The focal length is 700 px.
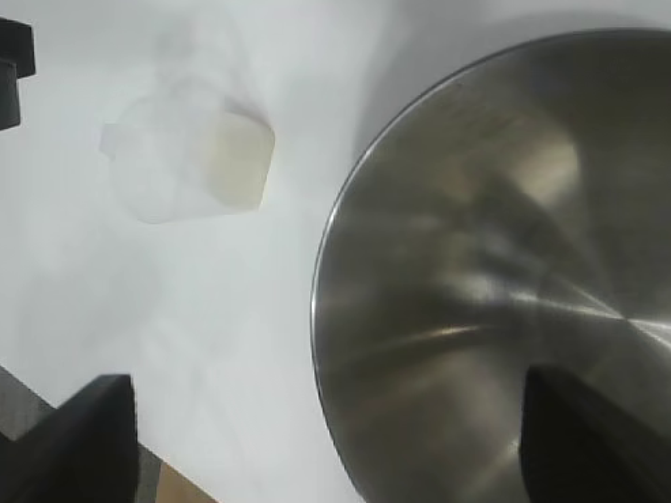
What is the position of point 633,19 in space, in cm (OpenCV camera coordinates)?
(12.1, -9.4, 28.8)

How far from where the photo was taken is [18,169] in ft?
1.739

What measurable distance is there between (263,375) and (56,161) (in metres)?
0.235

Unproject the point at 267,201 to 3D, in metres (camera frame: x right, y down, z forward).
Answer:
(-0.039, -0.029, 0.401)

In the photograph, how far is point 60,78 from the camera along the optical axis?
1.647 ft

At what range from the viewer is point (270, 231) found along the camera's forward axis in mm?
402

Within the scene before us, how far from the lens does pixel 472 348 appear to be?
1.101 feet

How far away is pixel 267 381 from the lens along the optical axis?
15.96 inches

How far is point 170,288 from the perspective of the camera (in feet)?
1.463

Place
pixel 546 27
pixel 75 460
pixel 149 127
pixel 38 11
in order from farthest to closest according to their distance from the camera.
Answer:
pixel 38 11 → pixel 149 127 → pixel 546 27 → pixel 75 460

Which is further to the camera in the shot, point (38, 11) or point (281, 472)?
point (38, 11)

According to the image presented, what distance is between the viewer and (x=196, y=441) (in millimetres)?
434

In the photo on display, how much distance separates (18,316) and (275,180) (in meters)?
0.262

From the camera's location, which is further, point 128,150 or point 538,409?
point 128,150

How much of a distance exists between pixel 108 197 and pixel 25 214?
3.67 inches

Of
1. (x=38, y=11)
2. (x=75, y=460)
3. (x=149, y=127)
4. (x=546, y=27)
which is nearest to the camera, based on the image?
(x=75, y=460)

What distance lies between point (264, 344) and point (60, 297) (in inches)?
7.35

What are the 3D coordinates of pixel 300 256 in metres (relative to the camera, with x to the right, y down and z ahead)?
(-0.020, 0.003, 0.391)

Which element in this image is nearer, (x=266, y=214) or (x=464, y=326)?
(x=464, y=326)

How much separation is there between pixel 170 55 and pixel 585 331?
29.5cm

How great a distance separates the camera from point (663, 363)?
0.301 metres

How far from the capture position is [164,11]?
44.2cm

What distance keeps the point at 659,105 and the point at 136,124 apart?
24.7cm
